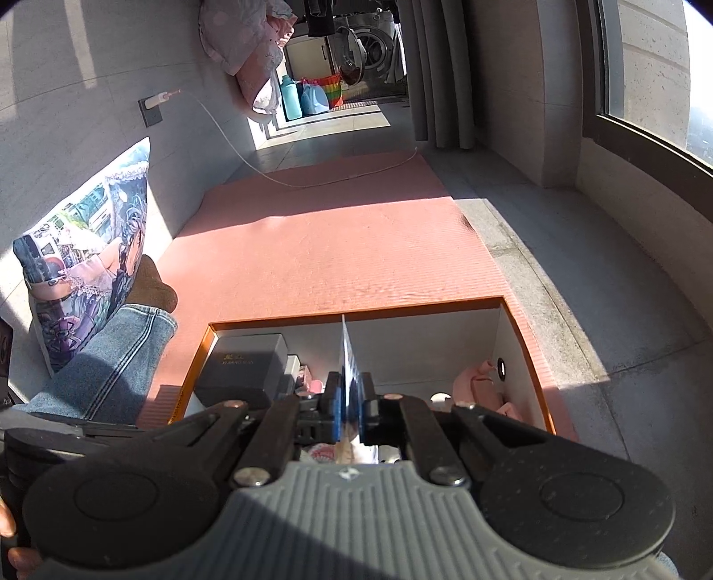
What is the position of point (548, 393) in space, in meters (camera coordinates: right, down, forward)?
(0.222, 0.105, 0.319)

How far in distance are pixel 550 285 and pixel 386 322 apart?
0.321 metres

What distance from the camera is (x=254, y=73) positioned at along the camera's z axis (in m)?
1.237

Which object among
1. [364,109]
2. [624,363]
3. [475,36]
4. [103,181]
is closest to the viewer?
[624,363]

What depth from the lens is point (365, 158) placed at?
100.7 centimetres

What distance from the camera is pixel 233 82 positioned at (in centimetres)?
128.2

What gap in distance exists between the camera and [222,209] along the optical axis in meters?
0.922

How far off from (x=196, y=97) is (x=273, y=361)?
1.144 metres

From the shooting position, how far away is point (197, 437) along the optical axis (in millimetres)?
71

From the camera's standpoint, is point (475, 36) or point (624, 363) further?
point (475, 36)

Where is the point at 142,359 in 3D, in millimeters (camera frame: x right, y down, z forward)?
(-324, 92, 442)

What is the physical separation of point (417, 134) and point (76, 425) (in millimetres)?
1203

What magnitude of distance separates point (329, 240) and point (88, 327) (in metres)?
0.469

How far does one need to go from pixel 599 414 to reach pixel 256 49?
1.659 meters

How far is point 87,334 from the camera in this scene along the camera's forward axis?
15.17 inches

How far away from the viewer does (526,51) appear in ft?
1.824

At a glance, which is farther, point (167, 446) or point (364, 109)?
point (364, 109)

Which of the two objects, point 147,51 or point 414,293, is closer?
point 414,293

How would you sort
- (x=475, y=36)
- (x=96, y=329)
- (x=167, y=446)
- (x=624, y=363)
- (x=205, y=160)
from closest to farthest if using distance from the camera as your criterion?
(x=167, y=446) → (x=624, y=363) → (x=96, y=329) → (x=475, y=36) → (x=205, y=160)

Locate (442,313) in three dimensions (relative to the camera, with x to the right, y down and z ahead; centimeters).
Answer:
(8.3, 1.2, 29.7)

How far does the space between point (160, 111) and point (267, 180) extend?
42.9 cm

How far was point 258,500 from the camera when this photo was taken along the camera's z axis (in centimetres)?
4.7

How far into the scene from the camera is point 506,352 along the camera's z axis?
0.926 ft
